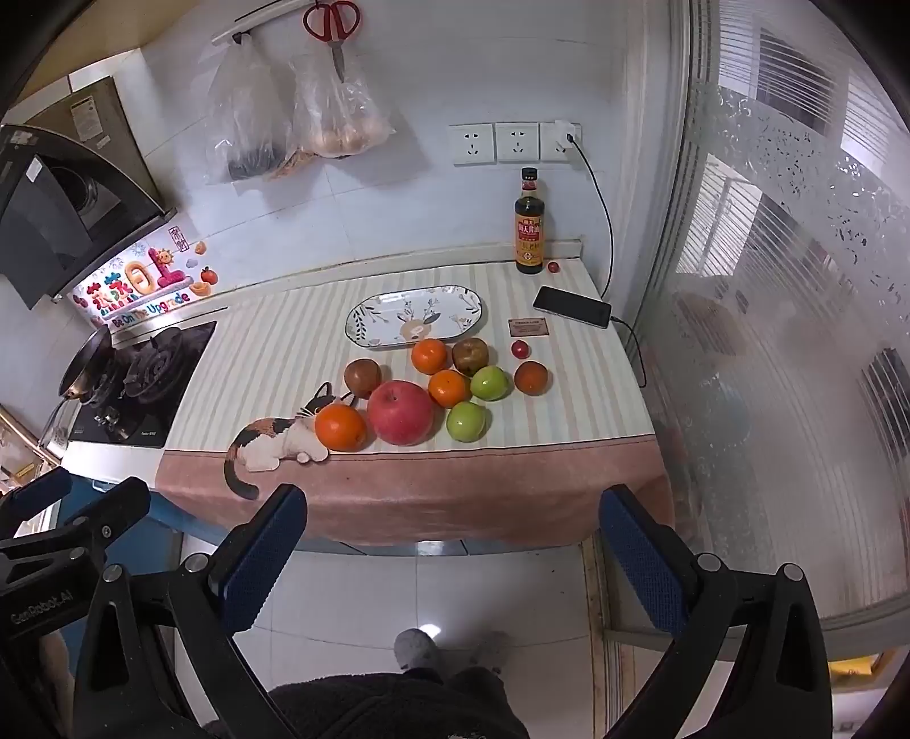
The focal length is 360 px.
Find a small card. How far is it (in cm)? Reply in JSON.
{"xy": [519, 327], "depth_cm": 65.7}
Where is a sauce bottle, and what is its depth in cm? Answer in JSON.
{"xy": [529, 206], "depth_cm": 62.4}
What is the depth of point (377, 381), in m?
0.581
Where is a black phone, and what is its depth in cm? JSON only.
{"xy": [576, 306], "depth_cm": 66.4}
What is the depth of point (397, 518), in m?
0.523
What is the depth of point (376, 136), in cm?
47.5
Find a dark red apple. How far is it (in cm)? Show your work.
Location: (399, 409)
Edges: (367, 412), (434, 412)
Apparent size = 434 − 367 = 67 px
Physical size ≈ 9.8 cm
Depth = focal length × physical size ÷ apparent size = 360 × 9.8 ÷ 67 = 52.7 cm
